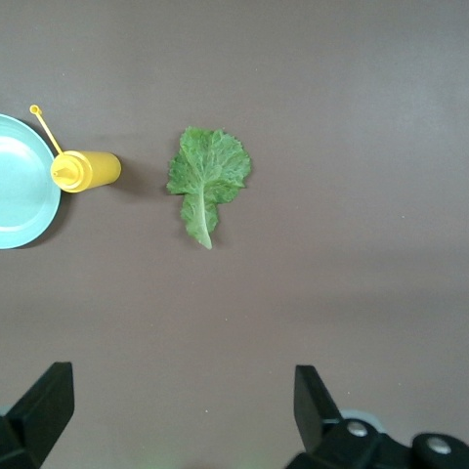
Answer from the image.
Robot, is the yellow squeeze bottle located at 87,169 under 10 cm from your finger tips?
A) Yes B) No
B
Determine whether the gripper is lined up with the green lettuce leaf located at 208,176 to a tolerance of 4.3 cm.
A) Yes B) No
B
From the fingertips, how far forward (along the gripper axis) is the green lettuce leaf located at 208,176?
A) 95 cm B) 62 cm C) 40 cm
C
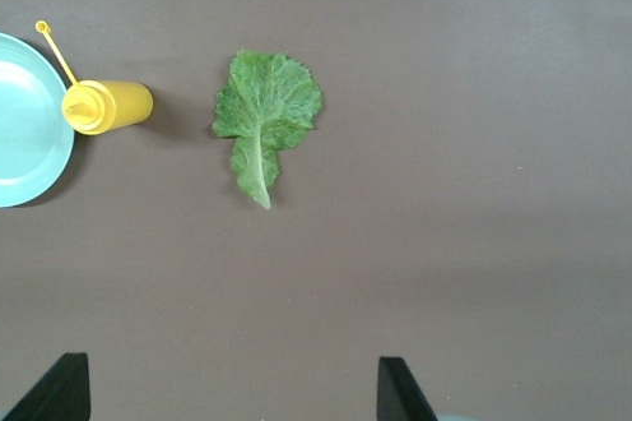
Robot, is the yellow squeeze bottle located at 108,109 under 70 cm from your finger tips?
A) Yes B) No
A
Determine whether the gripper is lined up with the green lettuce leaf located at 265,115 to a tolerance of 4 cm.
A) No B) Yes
A
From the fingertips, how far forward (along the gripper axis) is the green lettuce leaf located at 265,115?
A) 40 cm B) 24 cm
A
